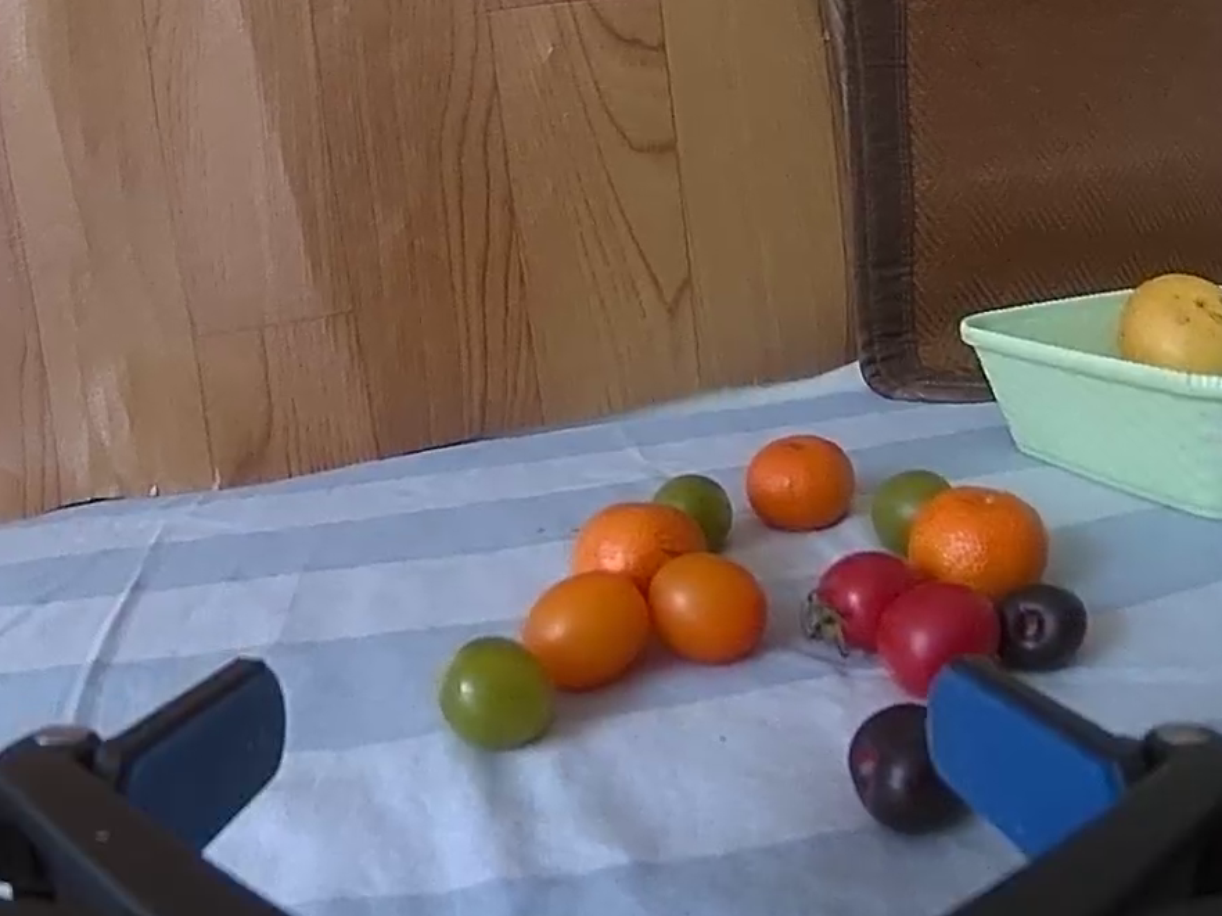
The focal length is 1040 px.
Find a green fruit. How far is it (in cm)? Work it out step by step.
Pixel: (498, 699)
Edges: (455, 654), (538, 737)
Apparent size = √((538 − 455)² + (737 − 654)²) = 117 px
True size ≈ 2.8 cm
Distance from the camera = focal length × true size / apparent size = 1040 × 2.8 / 117 = 24.9 cm
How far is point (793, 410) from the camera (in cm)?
53.5
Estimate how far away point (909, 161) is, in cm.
54.1
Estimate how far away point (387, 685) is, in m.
0.281
